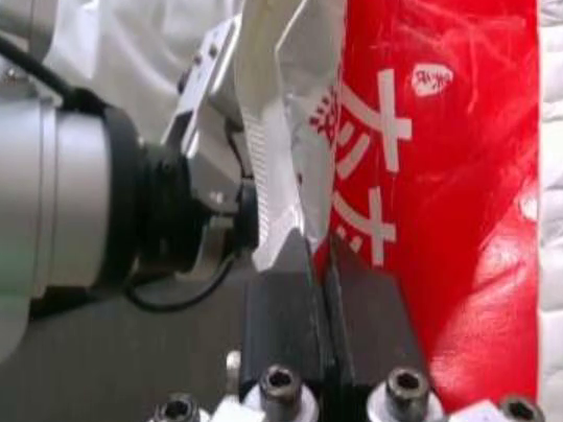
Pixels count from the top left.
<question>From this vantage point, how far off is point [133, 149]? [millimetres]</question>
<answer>224 millimetres.</answer>
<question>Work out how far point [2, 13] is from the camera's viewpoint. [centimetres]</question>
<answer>The depth is 19.2 centimetres.</answer>
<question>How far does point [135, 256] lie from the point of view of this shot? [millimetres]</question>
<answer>The camera is 231 millimetres from point [135, 256].</answer>
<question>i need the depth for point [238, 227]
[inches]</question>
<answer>Roughly 10.1 inches from the viewpoint.</answer>
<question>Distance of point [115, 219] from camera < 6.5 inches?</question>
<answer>No</answer>
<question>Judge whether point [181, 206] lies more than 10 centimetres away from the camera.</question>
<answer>Yes</answer>
